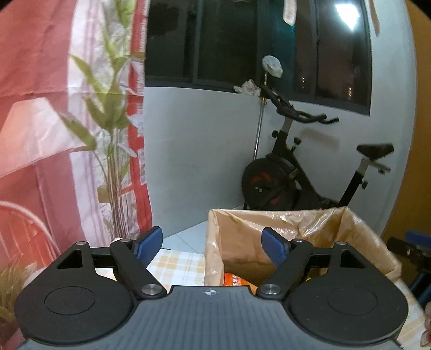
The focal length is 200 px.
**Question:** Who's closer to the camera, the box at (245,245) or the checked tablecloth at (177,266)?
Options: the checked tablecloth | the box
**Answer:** the box

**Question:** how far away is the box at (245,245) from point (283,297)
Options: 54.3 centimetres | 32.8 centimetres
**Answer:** 32.8 centimetres

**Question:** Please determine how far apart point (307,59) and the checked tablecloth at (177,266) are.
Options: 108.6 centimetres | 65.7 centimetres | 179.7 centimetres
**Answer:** 179.7 centimetres

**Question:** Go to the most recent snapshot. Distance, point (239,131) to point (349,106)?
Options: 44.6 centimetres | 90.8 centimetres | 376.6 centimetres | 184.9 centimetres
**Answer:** 90.8 centimetres

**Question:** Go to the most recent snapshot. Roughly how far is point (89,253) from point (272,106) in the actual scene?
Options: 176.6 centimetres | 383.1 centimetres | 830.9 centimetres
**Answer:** 176.6 centimetres

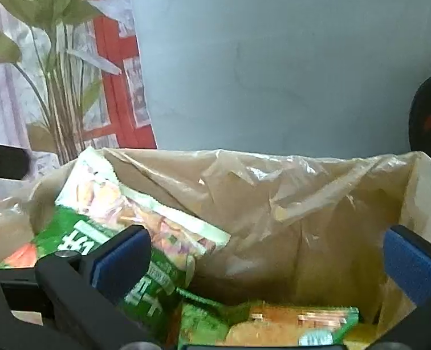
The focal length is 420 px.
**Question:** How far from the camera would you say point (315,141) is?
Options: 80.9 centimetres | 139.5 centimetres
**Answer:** 139.5 centimetres

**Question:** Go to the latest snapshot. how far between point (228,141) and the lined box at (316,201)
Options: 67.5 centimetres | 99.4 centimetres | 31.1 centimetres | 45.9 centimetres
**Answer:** 99.4 centimetres

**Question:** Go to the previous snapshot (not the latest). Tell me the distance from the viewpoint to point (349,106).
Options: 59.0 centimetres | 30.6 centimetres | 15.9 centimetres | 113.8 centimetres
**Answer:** 113.8 centimetres

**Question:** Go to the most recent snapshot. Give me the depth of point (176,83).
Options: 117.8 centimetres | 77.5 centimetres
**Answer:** 117.8 centimetres

